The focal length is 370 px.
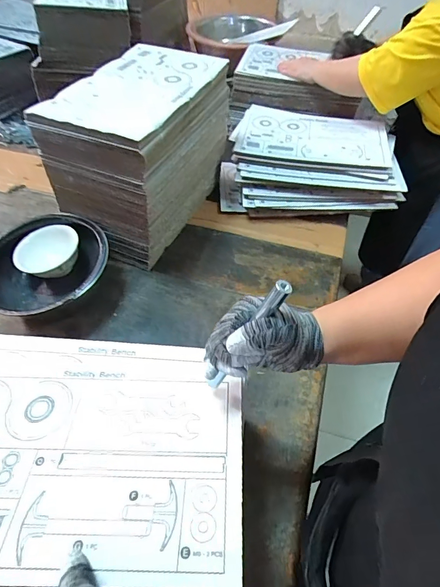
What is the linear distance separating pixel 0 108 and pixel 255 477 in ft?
4.541

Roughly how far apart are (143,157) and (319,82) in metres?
0.727

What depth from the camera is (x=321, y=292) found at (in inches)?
30.56

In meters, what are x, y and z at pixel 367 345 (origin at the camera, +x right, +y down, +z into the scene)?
(0.146, 0.052, 0.358)

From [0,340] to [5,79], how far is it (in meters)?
1.168

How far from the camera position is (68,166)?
68.3 centimetres

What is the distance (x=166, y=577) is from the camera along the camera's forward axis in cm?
31.5

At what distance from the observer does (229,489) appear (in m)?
0.366

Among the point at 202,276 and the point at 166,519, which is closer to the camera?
the point at 166,519

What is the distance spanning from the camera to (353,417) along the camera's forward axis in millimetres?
1285

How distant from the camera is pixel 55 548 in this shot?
0.332 metres

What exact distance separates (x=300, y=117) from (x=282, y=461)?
0.899m

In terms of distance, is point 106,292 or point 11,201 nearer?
point 106,292

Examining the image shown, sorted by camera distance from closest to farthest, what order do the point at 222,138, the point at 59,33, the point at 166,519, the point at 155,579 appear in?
1. the point at 155,579
2. the point at 166,519
3. the point at 222,138
4. the point at 59,33

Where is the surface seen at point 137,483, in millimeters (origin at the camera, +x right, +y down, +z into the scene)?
(-83, 193, 371)

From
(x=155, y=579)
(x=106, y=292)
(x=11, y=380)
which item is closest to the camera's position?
(x=155, y=579)

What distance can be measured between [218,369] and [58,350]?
242 mm

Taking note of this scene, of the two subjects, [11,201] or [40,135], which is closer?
[40,135]

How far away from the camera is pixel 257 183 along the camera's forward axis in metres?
0.901

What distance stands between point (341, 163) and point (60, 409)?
78.9 centimetres

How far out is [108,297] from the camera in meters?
0.778

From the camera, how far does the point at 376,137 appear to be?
3.100 ft

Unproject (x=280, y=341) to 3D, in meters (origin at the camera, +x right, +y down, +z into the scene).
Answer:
(0.055, 0.044, 0.330)
